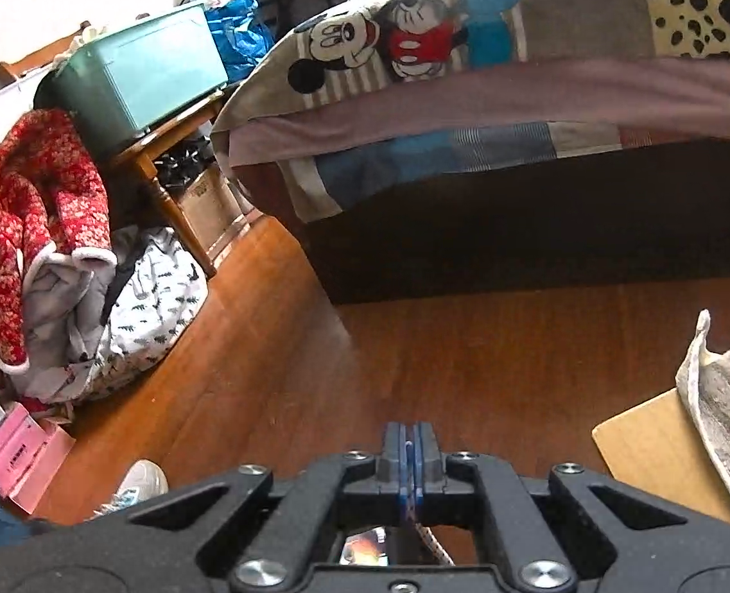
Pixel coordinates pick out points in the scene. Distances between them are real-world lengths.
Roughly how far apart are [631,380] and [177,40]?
136.7 cm

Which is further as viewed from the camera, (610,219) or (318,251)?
(318,251)

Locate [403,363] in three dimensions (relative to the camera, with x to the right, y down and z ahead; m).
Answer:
(0.061, 0.106, 0.755)

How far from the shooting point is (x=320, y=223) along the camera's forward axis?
2.663ft

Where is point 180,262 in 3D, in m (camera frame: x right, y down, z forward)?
(-0.481, -0.093, 1.178)

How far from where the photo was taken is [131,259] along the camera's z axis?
1138mm

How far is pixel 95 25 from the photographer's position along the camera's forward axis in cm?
134.2

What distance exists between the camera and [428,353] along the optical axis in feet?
2.455

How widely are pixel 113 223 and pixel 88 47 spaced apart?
1.571 ft

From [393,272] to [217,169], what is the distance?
2.823ft

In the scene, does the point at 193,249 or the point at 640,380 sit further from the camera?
the point at 193,249

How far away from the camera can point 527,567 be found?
5.3cm

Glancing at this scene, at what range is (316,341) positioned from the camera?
2.915ft

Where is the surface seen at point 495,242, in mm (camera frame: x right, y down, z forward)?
(204, -86, 732)

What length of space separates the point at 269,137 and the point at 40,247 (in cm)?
63.8

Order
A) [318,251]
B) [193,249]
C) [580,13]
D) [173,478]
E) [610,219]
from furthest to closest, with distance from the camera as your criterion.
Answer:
[193,249] → [318,251] → [173,478] → [610,219] → [580,13]

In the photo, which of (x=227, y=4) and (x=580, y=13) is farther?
(x=227, y=4)

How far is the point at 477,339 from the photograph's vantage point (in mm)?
730

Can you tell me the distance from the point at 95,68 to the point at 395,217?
87.9cm

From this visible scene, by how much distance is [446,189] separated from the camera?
69.6 cm

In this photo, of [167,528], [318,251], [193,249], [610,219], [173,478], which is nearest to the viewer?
[167,528]

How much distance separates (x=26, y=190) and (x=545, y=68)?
3.792ft

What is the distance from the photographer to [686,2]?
0.429 metres
